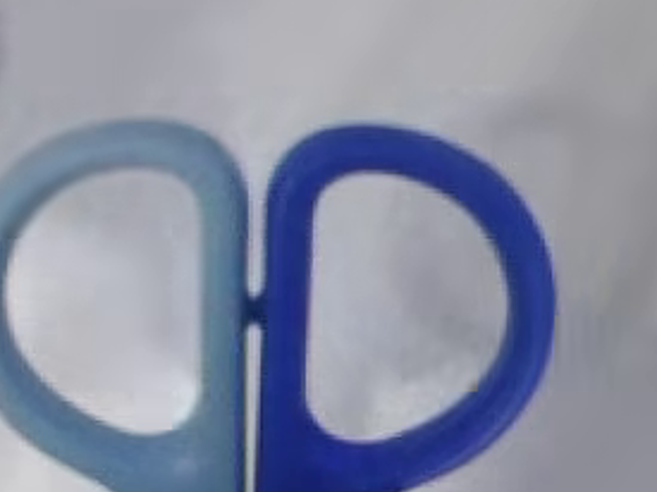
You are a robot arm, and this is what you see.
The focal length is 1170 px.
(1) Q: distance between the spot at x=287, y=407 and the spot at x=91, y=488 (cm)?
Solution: About 6.4 centimetres.
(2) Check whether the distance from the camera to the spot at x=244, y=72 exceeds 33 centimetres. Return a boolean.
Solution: false
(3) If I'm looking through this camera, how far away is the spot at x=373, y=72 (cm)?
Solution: Looks like 14.6 centimetres.
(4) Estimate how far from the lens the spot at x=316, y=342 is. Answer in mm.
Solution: About 154 millimetres.
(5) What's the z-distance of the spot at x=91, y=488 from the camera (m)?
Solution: 0.158 metres.
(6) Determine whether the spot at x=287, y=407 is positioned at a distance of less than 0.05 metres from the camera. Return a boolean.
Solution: false
